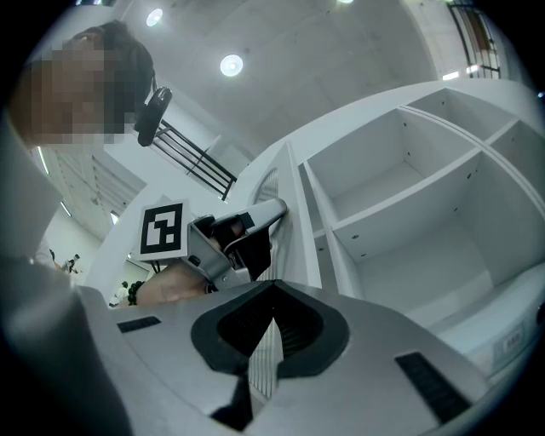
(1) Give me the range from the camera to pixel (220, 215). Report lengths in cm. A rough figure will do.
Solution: About 165cm.
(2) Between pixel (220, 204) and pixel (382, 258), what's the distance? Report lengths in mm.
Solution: About 1797mm.
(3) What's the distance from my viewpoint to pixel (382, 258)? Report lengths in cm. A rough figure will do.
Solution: About 31cm.
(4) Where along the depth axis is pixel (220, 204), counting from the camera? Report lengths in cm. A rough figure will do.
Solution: About 172cm.
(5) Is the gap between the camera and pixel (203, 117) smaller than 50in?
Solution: Nope.
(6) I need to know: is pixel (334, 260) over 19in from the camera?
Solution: Nope.
